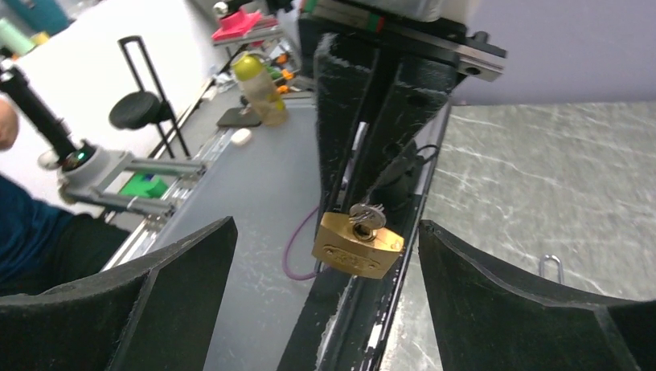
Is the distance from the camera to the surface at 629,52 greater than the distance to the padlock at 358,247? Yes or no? yes
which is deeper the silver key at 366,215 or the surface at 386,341 the surface at 386,341
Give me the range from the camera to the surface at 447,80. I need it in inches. approx. 4.9 in
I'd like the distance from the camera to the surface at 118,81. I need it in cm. approx. 236.2 cm
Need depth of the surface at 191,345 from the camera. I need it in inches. approx. 4.3 in
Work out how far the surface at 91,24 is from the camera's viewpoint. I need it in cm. approx. 221.5 cm
